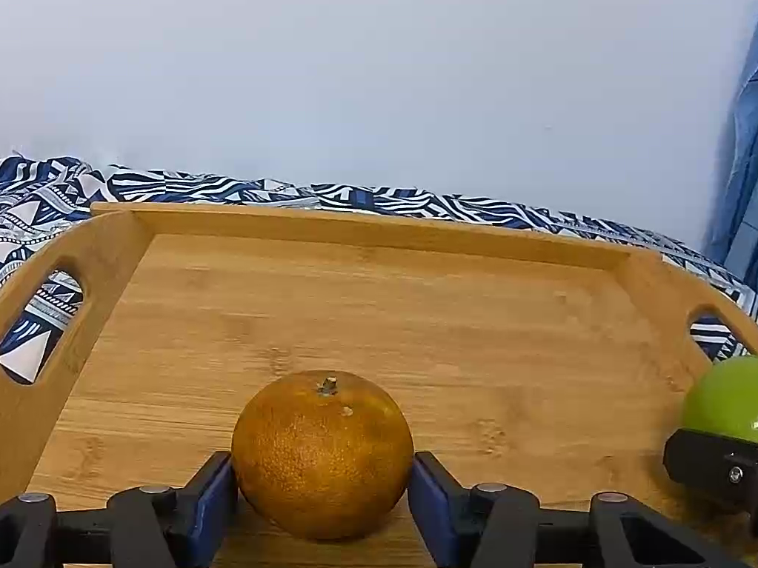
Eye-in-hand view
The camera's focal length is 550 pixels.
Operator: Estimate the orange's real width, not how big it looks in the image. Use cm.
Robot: Close to 4.8 cm.
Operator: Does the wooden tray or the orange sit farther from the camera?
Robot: It would be the wooden tray.
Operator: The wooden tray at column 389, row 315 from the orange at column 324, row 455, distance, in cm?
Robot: That's roughly 14.5 cm.
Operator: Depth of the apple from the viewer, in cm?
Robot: Looks like 15.1 cm.
